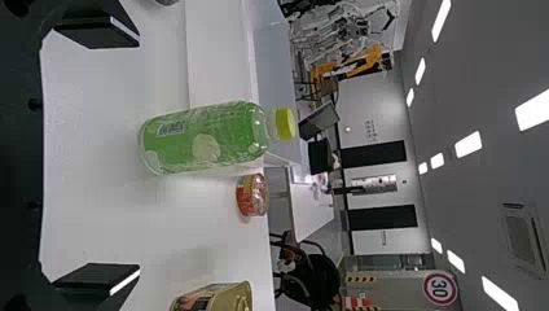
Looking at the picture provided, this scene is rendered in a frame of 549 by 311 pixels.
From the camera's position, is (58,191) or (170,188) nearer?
(58,191)

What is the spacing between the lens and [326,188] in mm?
1962

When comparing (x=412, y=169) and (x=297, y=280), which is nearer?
(x=297, y=280)

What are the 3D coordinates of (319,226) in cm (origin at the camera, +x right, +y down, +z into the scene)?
(23.6, 42.2, 164.8)

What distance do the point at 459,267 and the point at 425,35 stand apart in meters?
5.30

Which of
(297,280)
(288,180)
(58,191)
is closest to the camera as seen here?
(58,191)

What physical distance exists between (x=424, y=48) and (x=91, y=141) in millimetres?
7811

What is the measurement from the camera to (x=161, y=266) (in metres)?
0.29

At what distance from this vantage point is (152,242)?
283 mm

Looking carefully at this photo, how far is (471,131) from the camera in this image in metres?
4.59

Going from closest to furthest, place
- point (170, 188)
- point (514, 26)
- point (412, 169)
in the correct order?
point (170, 188) < point (514, 26) < point (412, 169)

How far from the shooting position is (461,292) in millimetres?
6249

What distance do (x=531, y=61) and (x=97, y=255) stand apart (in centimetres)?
391.5

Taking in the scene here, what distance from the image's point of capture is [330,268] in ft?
5.37

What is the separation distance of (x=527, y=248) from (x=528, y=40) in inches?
92.23

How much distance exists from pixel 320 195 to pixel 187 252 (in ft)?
4.87

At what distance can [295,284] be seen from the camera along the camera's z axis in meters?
1.61

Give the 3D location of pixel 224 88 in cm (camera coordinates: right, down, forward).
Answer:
(-7.5, -9.1, 38.9)

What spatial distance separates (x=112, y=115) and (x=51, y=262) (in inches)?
5.03

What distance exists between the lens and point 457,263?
20.428ft

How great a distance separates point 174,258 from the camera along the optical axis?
0.31 m

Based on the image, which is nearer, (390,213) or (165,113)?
(165,113)

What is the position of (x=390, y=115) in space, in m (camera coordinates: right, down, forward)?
(3.327, -1.141, 8.373)
